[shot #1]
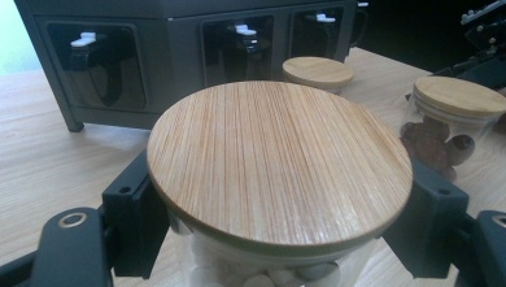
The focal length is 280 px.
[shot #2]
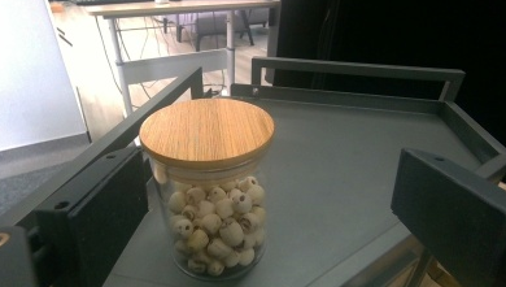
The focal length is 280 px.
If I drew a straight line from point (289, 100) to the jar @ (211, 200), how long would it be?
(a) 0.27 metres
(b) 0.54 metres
(a)
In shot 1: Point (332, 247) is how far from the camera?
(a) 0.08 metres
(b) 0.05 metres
(b)
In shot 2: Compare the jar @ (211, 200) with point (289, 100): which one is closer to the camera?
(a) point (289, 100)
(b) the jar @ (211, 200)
(b)
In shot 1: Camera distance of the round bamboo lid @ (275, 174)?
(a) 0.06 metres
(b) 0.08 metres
(a)
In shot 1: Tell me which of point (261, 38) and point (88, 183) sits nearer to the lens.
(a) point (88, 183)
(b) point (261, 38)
(a)
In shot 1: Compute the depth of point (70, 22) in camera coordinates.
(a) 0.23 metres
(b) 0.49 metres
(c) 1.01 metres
(a)
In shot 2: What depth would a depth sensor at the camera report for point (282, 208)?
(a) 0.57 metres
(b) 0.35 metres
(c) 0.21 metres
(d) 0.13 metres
(c)
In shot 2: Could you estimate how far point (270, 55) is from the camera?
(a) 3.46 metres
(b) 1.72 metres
(b)
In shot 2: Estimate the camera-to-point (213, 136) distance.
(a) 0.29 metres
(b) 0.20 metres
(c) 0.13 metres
(c)
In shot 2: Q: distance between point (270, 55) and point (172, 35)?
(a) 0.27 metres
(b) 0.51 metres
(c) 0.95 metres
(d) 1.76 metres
(d)
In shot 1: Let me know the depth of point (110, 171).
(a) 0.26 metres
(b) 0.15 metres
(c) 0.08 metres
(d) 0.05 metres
(a)
